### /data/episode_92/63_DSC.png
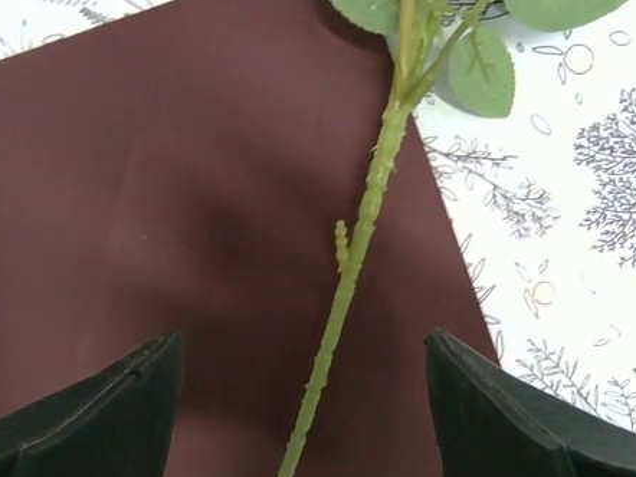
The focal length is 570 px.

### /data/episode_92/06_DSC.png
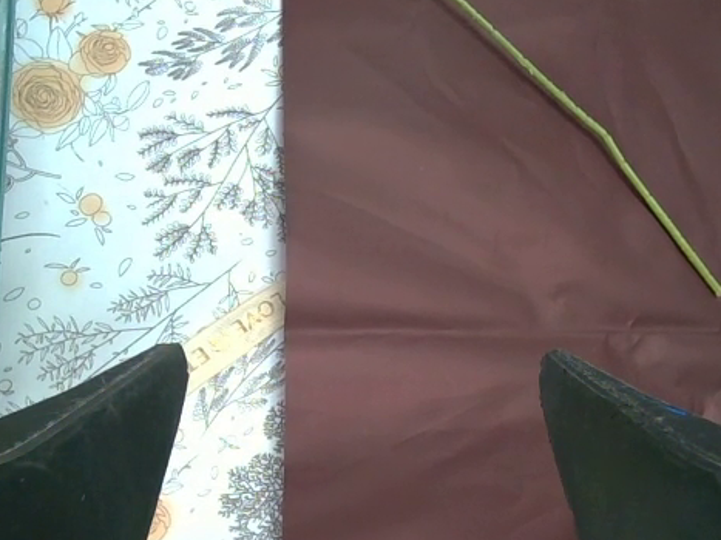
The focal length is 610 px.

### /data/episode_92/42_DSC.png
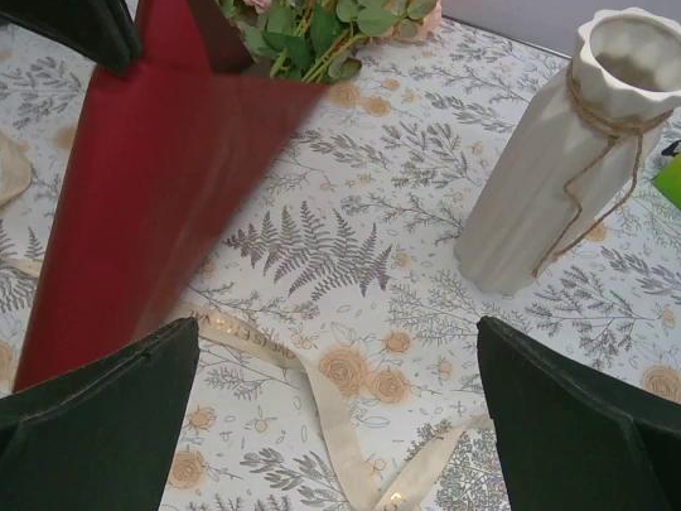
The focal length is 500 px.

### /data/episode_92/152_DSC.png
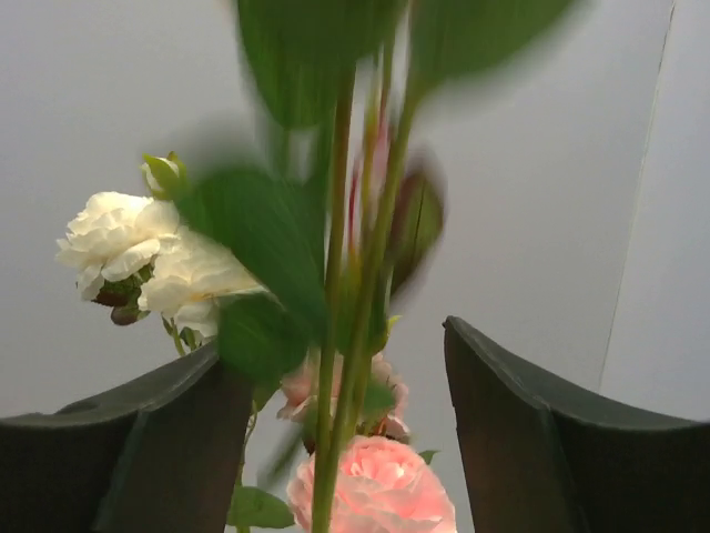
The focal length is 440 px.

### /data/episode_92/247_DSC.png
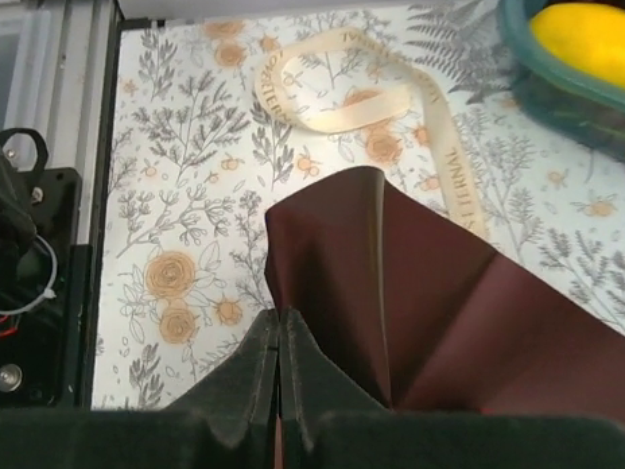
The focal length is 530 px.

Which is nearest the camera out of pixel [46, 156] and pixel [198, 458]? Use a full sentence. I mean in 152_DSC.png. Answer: Of pixel [46, 156] and pixel [198, 458], the one in front from the camera's view is pixel [198, 458].
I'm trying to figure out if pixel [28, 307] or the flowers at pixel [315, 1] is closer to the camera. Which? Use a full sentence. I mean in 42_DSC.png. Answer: When pixel [28, 307] and the flowers at pixel [315, 1] are compared by distance to the camera, the closer is pixel [28, 307].
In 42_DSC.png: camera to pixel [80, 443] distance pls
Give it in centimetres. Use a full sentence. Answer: Along the camera's viewing axis, pixel [80, 443] is 8.2 cm out.
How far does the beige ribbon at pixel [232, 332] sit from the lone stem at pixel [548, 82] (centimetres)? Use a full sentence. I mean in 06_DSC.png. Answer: From the lone stem at pixel [548, 82] to the beige ribbon at pixel [232, 332] it is 26.3 cm.
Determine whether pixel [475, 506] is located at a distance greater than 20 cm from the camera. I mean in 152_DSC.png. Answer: No.
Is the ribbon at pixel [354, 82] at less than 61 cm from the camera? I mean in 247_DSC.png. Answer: Yes.
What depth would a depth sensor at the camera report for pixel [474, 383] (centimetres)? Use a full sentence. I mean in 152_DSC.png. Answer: Along the camera's viewing axis, pixel [474, 383] is 11.2 cm out.
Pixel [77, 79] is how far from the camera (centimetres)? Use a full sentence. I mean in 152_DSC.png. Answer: The distance between the lens and pixel [77, 79] is 43.8 cm.
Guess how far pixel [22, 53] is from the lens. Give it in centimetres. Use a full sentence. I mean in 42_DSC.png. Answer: The range from the camera to pixel [22, 53] is 56.1 cm.
